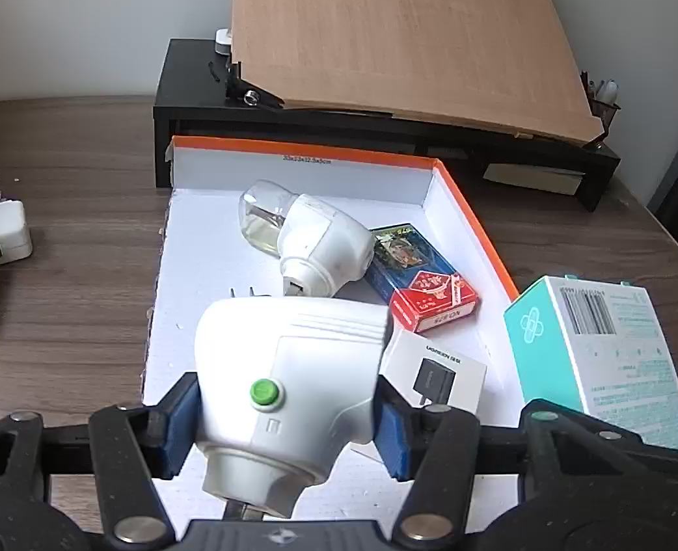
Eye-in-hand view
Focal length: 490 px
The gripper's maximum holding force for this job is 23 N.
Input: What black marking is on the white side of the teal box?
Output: A barcode with vertical lines
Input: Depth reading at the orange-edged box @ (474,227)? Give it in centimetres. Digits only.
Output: 35.1
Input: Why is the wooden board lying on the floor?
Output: The wooden board isn't on the floor; it is propped on a black stand on the desk.
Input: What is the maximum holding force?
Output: The maximum holding force is 23 N.
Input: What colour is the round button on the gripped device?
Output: The round button is green.
